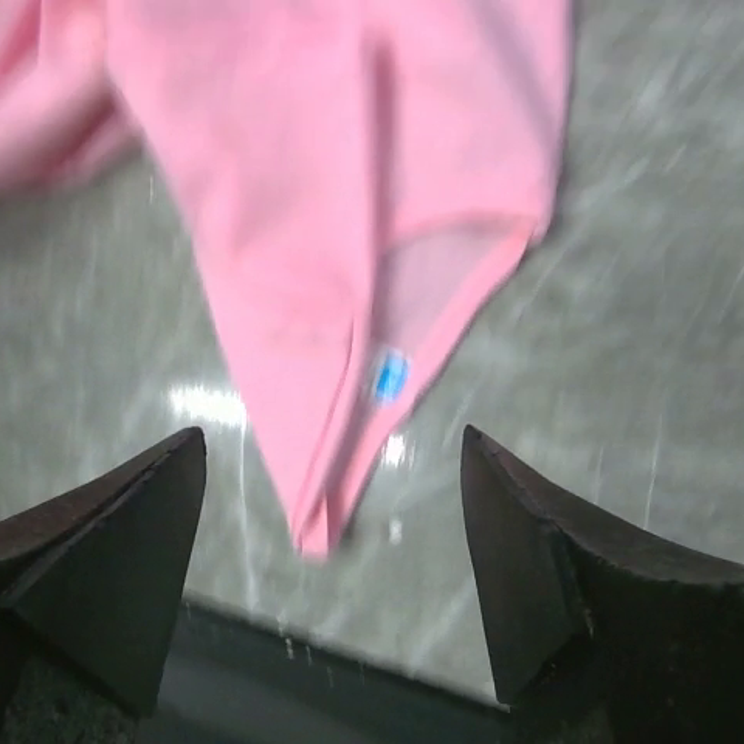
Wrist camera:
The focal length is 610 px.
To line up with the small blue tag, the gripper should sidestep right.
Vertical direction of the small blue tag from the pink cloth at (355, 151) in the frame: down
